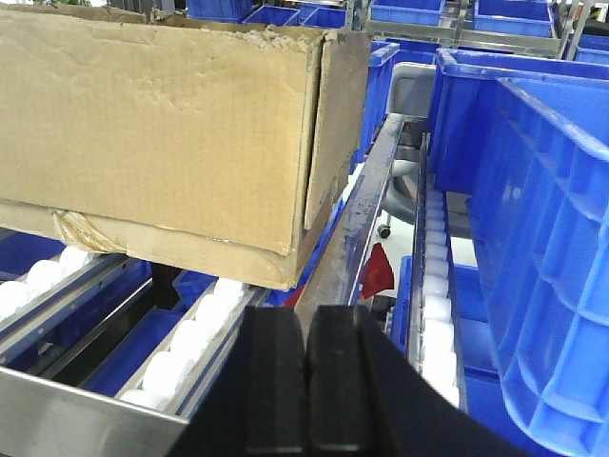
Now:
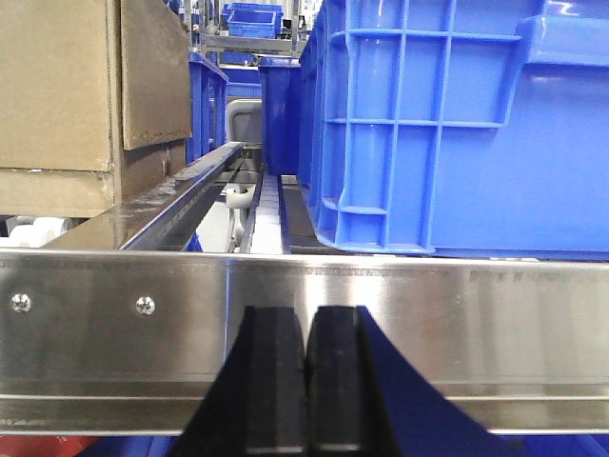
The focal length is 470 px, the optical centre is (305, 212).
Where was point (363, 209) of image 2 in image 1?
[572, 409]
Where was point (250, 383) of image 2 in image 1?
on the gripper
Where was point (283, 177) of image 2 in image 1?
[449, 197]
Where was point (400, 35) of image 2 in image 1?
out of view
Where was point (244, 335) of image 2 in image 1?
on the gripper
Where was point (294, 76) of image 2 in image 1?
[484, 88]
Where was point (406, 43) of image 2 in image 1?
out of view
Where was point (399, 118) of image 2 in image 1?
out of view
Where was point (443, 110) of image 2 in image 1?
out of view
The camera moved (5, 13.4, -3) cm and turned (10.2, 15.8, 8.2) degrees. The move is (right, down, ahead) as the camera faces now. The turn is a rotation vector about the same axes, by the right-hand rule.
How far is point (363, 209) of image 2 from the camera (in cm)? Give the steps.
Same point in image 1: (572, 409)
Lens distortion: small
Corrected for the turn = (572, 409) rotated by (-10.2, -15.8, -8.2) degrees = (464, 454)
Parallax in y = 454 - 209 = 245 px
Pixels from centre = 454 - 212 = 242 px
Depth = (focal length × move down - pixels from centre × move ahead) / parallax = (470 × 13.4 - 242 × (-3)) / 245 = (6298 - (-726)) / 245 = 7024 / 245 = 28.7 cm
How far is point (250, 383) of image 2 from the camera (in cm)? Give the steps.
Same point in image 1: it moves with the camera, so can't triangulate
Estimated depth ≈ 8.1 cm
